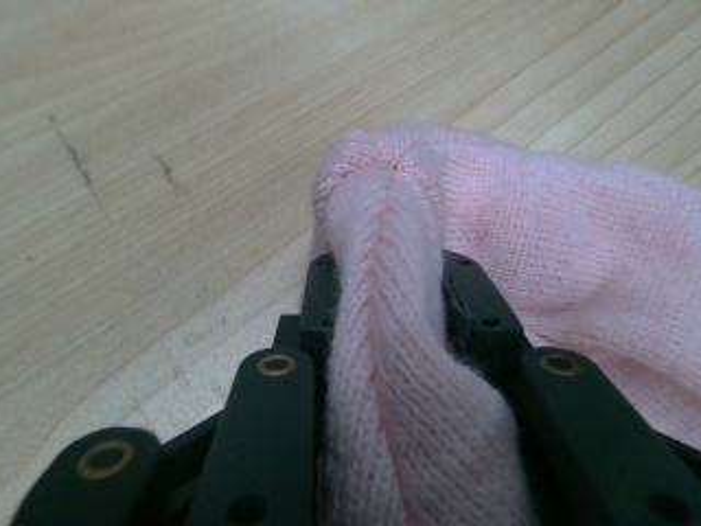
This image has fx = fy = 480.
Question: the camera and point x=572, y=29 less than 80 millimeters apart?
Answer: No.

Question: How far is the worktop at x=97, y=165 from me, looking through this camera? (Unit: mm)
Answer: 142 millimeters.

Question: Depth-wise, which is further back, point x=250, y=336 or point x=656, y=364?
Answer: Point x=250, y=336.

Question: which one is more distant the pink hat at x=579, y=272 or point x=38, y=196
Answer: Point x=38, y=196.

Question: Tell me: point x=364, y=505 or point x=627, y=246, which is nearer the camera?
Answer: Point x=364, y=505.

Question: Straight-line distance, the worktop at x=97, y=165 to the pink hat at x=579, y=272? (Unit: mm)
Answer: 137 millimeters.

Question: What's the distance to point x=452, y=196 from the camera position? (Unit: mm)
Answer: 113 millimeters.

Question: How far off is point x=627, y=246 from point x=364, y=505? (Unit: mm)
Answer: 86 millimeters.

